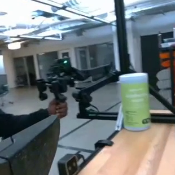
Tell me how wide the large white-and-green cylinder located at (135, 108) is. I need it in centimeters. My estimate is 10.2cm.
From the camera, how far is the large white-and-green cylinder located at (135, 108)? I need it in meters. Depth: 0.666m.
